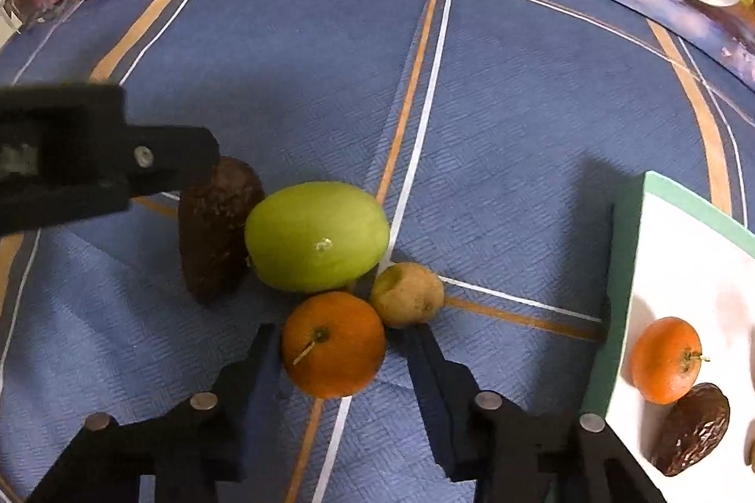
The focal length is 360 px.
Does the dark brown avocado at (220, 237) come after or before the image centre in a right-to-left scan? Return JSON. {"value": "after"}
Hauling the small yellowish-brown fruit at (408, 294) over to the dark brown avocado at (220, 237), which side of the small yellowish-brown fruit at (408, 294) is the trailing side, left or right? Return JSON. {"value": "right"}
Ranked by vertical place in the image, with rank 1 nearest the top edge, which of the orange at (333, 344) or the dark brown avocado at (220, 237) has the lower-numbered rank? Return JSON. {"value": "the dark brown avocado"}
